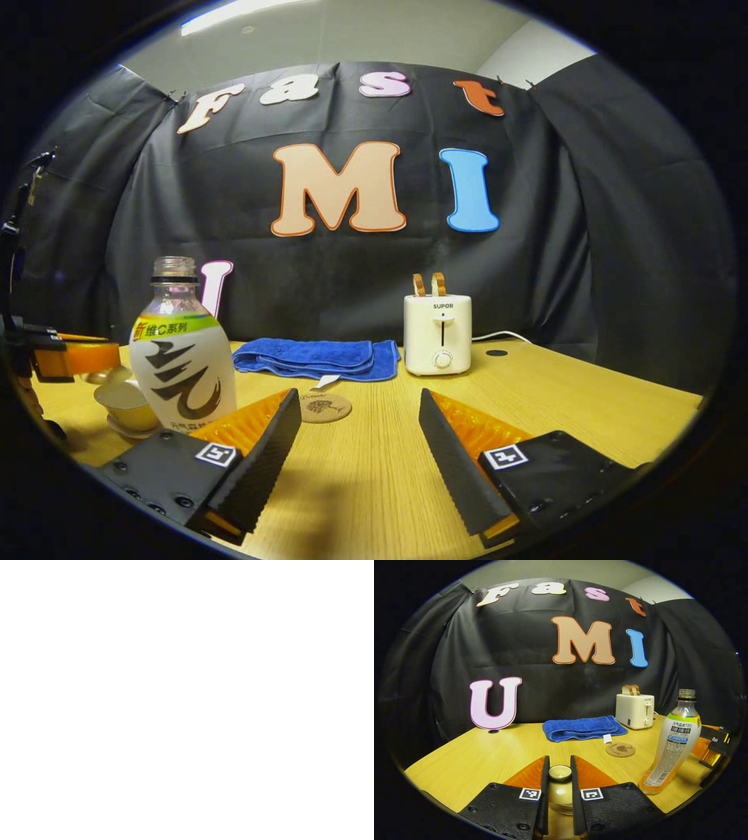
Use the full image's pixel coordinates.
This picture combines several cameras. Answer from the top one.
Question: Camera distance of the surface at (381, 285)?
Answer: Roughly 72.7 centimeters.

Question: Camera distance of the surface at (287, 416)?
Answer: Roughly 11.3 centimeters.

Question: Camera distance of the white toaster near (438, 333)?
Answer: Roughly 42.7 centimeters.

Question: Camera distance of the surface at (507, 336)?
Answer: Roughly 73.3 centimeters.

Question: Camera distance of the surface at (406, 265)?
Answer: Roughly 72.8 centimeters.

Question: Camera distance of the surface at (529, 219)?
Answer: Roughly 73.2 centimeters.

